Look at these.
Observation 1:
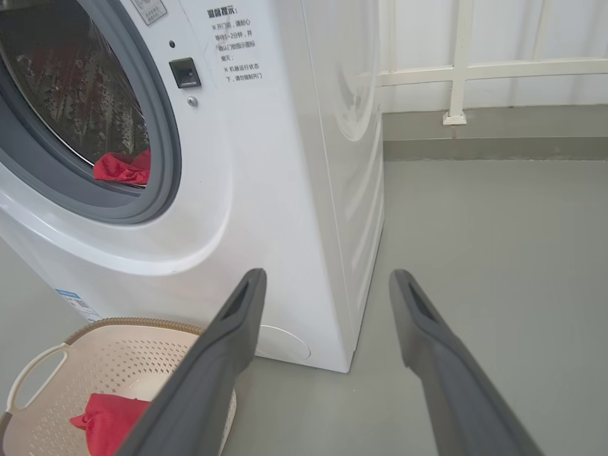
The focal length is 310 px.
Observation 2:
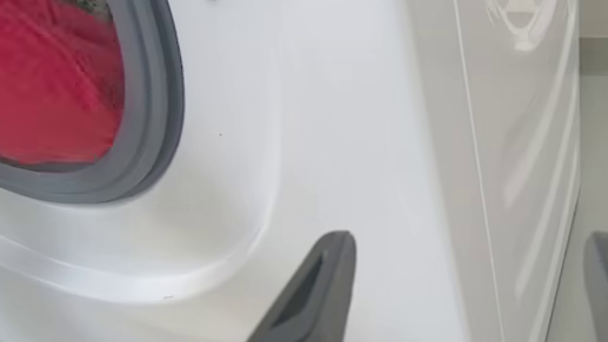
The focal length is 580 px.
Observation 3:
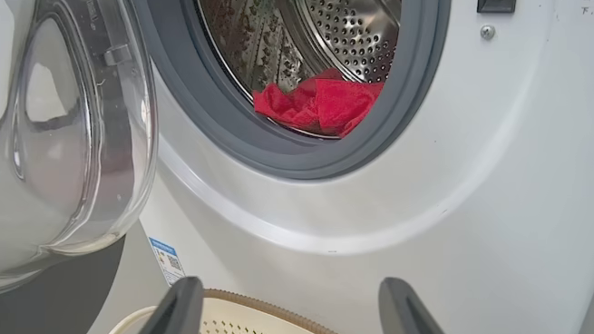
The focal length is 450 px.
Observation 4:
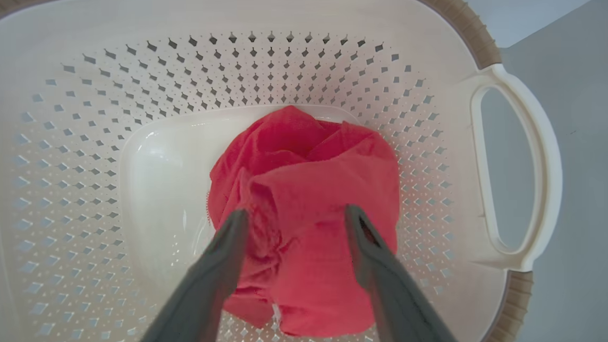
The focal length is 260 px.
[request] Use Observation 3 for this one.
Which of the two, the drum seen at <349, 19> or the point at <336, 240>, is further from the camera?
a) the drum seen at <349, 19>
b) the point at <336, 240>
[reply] a) the drum seen at <349, 19>
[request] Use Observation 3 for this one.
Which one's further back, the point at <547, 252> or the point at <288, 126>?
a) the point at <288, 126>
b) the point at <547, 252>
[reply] a) the point at <288, 126>
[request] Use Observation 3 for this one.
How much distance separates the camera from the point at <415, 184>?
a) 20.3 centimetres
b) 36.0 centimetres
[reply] b) 36.0 centimetres
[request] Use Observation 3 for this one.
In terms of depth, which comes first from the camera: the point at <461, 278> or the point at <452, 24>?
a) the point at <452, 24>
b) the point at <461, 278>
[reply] a) the point at <452, 24>
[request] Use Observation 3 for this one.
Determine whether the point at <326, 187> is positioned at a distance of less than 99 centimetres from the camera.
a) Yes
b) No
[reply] a) Yes
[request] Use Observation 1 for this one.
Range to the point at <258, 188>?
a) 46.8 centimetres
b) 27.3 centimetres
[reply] b) 27.3 centimetres
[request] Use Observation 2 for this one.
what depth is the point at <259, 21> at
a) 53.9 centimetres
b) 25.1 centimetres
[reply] b) 25.1 centimetres
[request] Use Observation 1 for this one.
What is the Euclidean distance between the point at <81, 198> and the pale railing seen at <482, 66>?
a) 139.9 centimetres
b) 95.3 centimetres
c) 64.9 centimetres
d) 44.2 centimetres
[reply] b) 95.3 centimetres
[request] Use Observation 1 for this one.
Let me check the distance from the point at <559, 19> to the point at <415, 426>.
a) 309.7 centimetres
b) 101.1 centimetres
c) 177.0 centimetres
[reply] b) 101.1 centimetres
